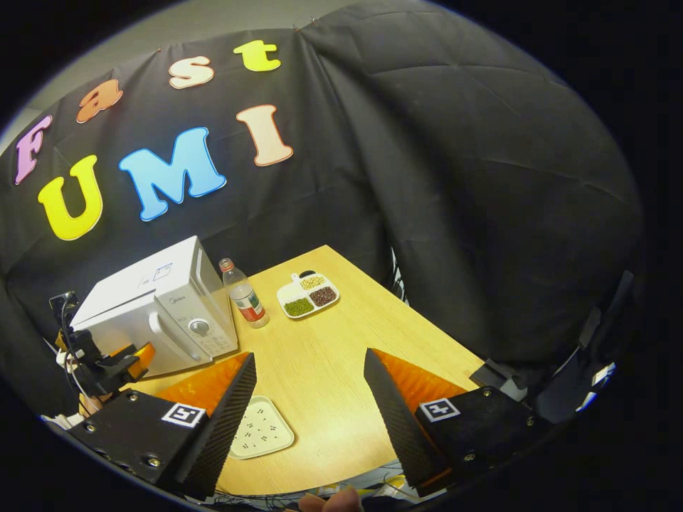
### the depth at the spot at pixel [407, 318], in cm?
It's roughly 48.5 cm from the lens.

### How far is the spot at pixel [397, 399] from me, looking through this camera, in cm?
I'd say 8.4 cm.

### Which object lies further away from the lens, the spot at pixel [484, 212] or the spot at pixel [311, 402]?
The spot at pixel [484, 212] lies farther out.

